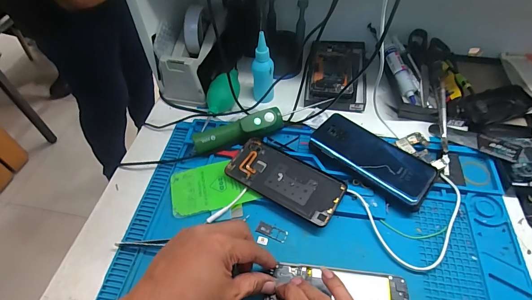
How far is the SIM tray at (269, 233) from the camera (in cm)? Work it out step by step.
Edges: (257, 226), (286, 238)
Actual size across the view ≈ 4.0 cm
Apparent size = √((286 - 257)² + (238 - 226)²) = 31 px
Focal length ≈ 310 px
Distance = focal length · actual size / apparent size = 310 · 4.0 / 31 = 40.0 cm
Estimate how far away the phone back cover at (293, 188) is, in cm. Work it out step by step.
Edges: (238, 152), (337, 207)
Actual size across the view ≈ 15.4 cm
Apparent size = √((337 - 238)² + (207 - 152)²) = 113 px
Distance = focal length · actual size / apparent size = 310 · 15.4 / 113 = 42.2 cm
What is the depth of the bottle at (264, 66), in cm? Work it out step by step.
Edges: (262, 31), (262, 103)
Actual size across the view ≈ 11.5 cm
Apparent size = 103 - 31 = 72 px
Distance = focal length · actual size / apparent size = 310 · 11.5 / 72 = 49.5 cm
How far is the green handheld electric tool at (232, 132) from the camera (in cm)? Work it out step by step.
Edges: (193, 148), (282, 116)
Actual size across the view ≈ 14.0 cm
Apparent size = √((282 - 193)² + (148 - 116)²) = 95 px
Distance = focal length · actual size / apparent size = 310 · 14.0 / 95 = 45.7 cm
